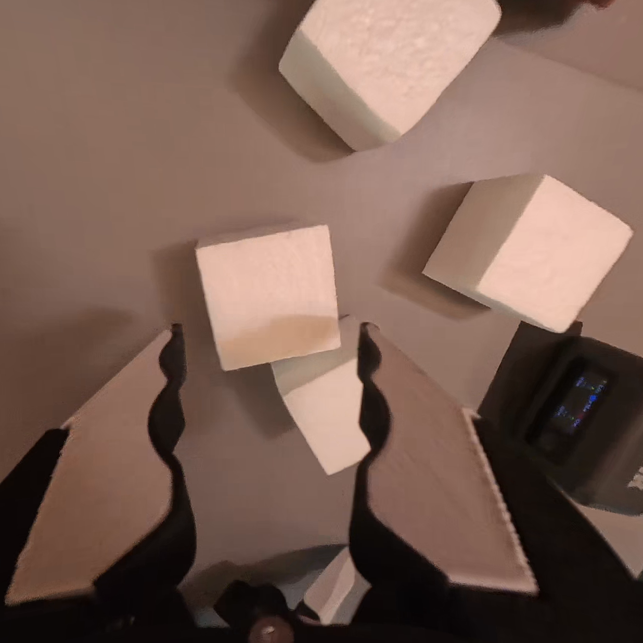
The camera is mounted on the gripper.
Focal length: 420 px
How far into the scene is the spot at pixel (x=457, y=529), counting from the camera?
(A) 69 millimetres
(B) 134 millimetres
A

How far does the spot at pixel (x=36, y=111) lie from the point of view of this shot?
(A) 326 millimetres
(B) 169 millimetres
B

What depth would a depth sensor at the camera report for the spot at pixel (x=62, y=248)?
(A) 183 millimetres
(B) 351 millimetres
A

the depth at the spot at pixel (x=442, y=18)?
(A) 43 millimetres
(B) 151 millimetres
(C) 65 millimetres
(D) 99 millimetres
B

Does the spot at pixel (x=134, y=99) appear closer to the camera than the spot at pixel (x=273, y=401) in this picture?
(A) Yes
(B) No
A

Estimate the distance from the camera to the spot at pixel (x=301, y=571).
(A) 540 millimetres
(B) 264 millimetres
B

Can you estimate how far the spot at pixel (x=457, y=529) is from the spot at pixel (x=62, y=248)?
(A) 394 millimetres
(B) 1627 millimetres
(C) 194 millimetres
(D) 800 millimetres
C

